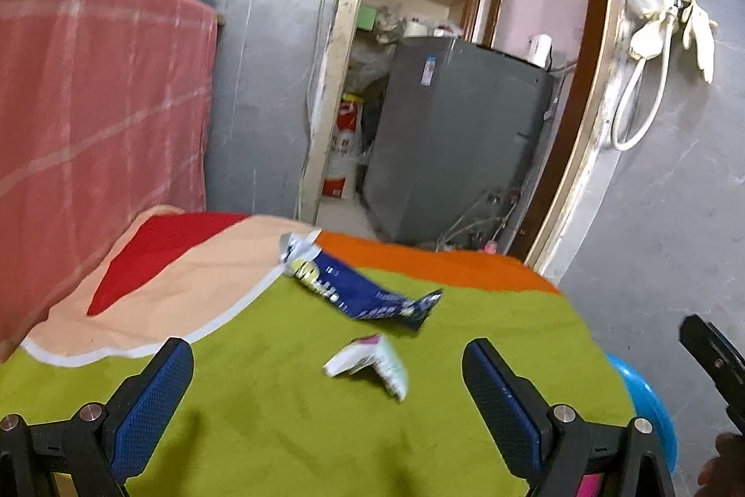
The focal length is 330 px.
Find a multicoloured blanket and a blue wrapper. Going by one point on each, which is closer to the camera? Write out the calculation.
Multicoloured blanket: pixel (282, 473), depth ≈ 13.3 cm
Blue wrapper: pixel (357, 297), depth ≈ 25.8 cm
Depths: 13.3 < 25.8
Answer: multicoloured blanket
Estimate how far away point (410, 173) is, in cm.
111.5
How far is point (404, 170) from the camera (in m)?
1.16
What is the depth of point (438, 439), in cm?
16.8
